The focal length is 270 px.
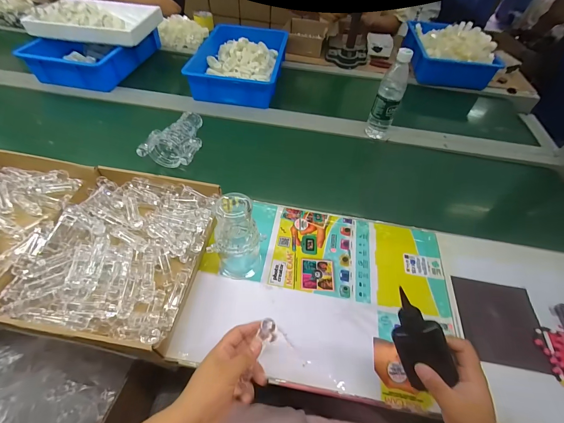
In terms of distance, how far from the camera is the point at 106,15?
0.87 m

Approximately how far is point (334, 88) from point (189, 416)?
4.448 ft

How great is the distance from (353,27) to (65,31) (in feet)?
3.13

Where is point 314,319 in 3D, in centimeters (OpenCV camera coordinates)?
(5.4, 18.1, 45.9)

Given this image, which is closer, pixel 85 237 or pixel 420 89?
pixel 85 237

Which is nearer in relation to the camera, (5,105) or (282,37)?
(5,105)

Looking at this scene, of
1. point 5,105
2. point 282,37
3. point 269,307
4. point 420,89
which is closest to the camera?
point 269,307

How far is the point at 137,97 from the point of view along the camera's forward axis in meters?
0.86

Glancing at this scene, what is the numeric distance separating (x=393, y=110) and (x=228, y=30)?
71.3cm

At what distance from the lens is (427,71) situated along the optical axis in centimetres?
100.0

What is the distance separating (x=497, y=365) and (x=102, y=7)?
1496 millimetres

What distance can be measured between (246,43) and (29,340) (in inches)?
41.16

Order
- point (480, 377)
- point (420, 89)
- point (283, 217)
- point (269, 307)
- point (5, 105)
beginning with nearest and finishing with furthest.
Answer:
point (480, 377)
point (269, 307)
point (283, 217)
point (5, 105)
point (420, 89)

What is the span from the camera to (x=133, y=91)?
33.93 inches

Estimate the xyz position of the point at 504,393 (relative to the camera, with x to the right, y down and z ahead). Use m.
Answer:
(0.379, 0.310, 0.465)

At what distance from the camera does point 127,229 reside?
21.09 inches

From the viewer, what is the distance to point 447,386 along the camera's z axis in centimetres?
31.7

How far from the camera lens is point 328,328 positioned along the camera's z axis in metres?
0.45

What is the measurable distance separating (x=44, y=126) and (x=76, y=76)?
18.4 cm

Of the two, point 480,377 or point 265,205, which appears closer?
point 480,377

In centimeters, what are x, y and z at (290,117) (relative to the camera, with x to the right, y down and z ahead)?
(2.8, -31.8, 92.8)

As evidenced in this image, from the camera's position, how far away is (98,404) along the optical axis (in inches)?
22.17

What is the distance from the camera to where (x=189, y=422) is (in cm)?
29.6
